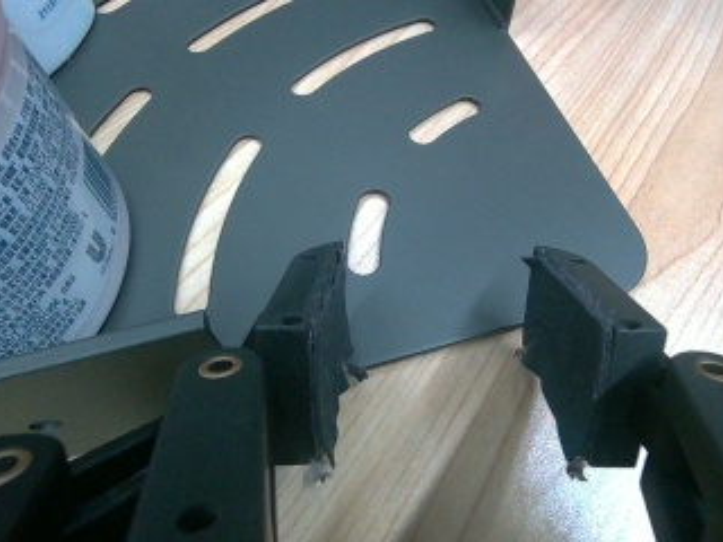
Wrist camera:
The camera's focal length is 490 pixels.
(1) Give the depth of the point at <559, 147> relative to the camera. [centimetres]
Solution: 13.7 centimetres
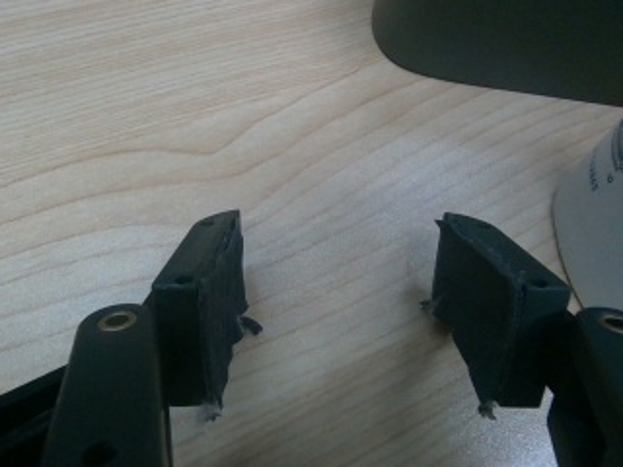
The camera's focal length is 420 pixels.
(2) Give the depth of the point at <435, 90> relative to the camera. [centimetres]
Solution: 14.3 centimetres
